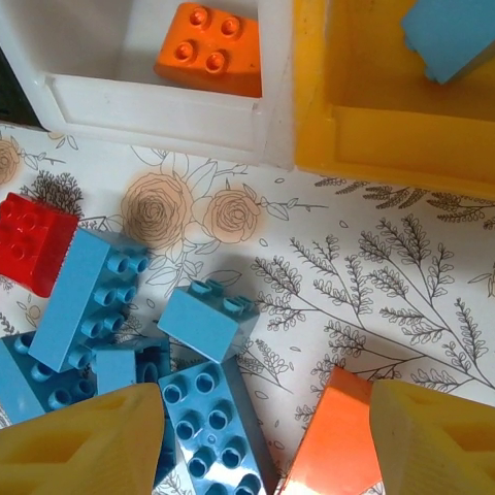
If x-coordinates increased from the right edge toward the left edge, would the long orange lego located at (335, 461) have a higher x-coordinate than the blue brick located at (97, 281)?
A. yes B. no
B.
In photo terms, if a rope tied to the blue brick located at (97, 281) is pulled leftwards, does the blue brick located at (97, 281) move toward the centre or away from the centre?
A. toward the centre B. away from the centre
B.
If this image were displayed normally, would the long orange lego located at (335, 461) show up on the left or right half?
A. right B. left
A.
